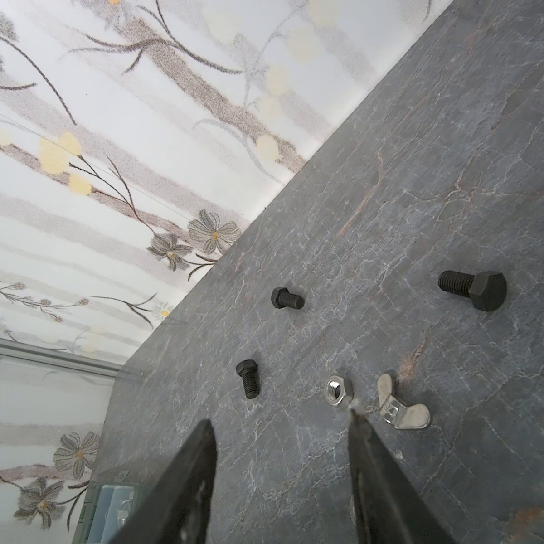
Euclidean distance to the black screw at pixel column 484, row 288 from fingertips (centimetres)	17.5
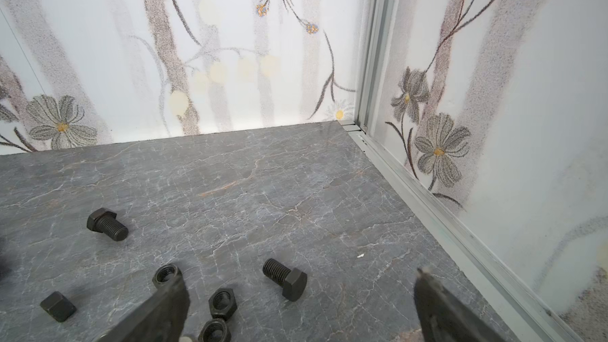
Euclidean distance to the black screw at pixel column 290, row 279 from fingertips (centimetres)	11.3
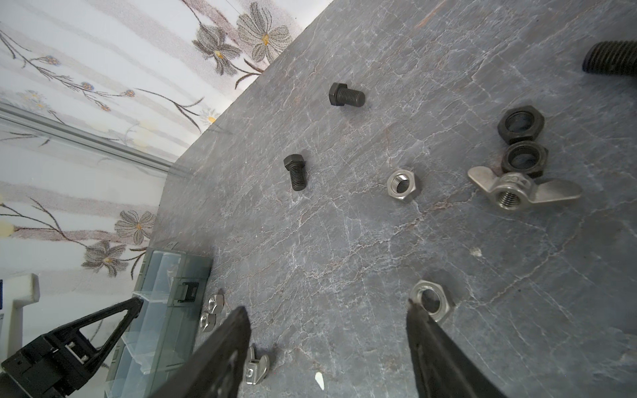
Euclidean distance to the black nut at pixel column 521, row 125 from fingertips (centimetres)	16.6
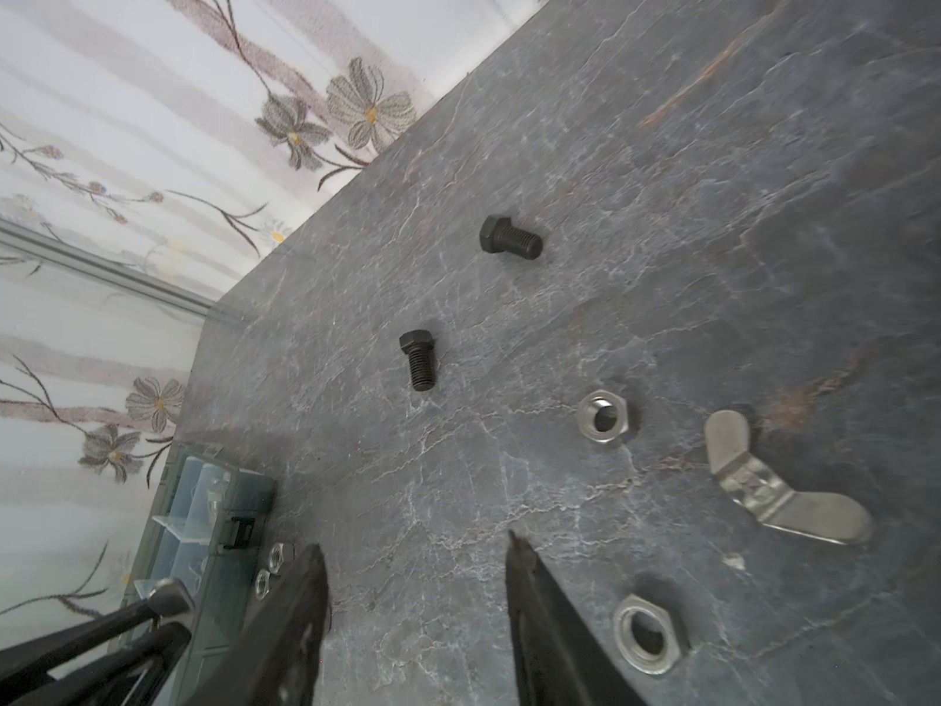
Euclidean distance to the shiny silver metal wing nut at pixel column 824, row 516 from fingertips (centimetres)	14.1
